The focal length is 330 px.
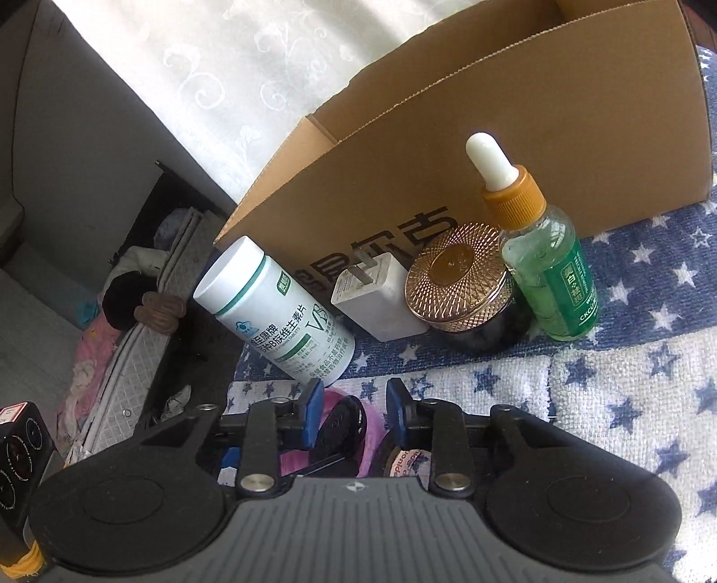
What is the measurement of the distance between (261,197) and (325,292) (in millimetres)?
100

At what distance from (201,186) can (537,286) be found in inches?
91.97

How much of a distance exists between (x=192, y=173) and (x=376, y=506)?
2.33 metres

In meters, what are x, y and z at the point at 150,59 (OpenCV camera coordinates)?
(-0.321, -0.384, 0.340)

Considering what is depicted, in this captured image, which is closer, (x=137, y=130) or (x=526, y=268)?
(x=526, y=268)

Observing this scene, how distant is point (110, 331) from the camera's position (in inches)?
65.59

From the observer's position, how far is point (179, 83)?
1.256ft

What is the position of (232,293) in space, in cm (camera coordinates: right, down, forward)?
(-6.9, -0.7, 17.8)

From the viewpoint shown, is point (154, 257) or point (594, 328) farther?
point (154, 257)

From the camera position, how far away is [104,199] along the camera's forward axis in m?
2.16

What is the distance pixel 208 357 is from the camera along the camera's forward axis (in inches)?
69.73

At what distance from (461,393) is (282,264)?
144mm

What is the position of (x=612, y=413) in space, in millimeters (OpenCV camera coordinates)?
(100, 42, 98)

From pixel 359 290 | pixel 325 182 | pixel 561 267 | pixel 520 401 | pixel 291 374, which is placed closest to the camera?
pixel 561 267

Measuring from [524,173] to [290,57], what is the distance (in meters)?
0.60

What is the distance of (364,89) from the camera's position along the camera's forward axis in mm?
296

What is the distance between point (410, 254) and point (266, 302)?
0.290ft

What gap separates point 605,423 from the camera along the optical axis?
0.10 m

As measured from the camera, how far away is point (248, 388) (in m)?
0.30

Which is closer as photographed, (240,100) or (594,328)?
(594,328)

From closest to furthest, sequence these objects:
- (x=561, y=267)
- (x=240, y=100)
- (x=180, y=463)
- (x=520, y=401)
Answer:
(x=180, y=463) → (x=561, y=267) → (x=520, y=401) → (x=240, y=100)

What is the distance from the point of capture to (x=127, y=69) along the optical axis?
27.7 cm

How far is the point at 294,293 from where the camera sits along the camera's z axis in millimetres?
202
